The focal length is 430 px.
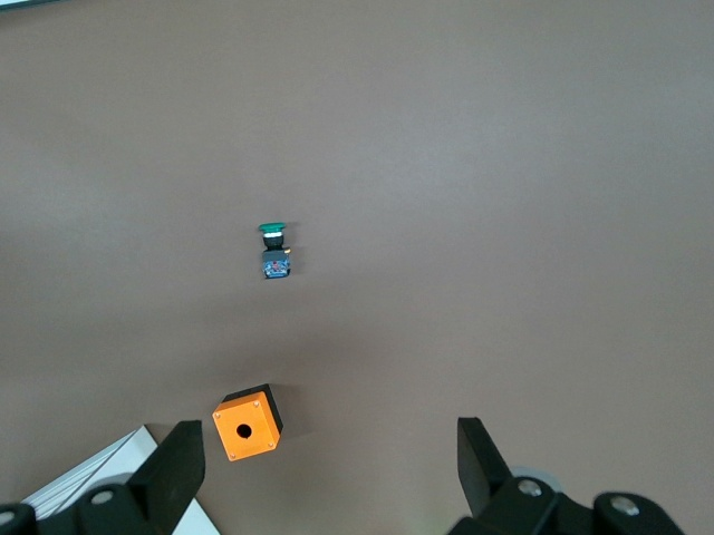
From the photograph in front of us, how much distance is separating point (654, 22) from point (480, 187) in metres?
0.32

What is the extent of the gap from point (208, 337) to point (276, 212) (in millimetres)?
220

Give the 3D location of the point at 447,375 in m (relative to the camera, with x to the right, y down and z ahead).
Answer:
(0.135, 0.163, 0.663)

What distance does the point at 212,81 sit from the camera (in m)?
0.61

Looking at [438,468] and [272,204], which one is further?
[438,468]

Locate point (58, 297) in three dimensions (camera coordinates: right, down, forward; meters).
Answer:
(-0.463, 0.043, 0.658)

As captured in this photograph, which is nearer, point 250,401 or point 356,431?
point 250,401

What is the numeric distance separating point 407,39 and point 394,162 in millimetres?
170

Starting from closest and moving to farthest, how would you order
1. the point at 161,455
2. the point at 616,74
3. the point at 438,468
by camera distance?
the point at 161,455
the point at 616,74
the point at 438,468

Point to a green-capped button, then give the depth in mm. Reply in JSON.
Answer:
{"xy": [272, 246], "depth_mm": 624}

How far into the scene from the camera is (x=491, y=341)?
655 mm

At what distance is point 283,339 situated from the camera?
66.1 centimetres

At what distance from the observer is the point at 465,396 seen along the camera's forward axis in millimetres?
667

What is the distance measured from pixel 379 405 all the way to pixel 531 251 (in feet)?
1.08

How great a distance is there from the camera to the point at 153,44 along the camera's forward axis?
1.995ft

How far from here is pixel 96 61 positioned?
0.61 metres

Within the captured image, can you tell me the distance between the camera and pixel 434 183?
0.63 m

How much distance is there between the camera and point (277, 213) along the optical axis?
636 millimetres
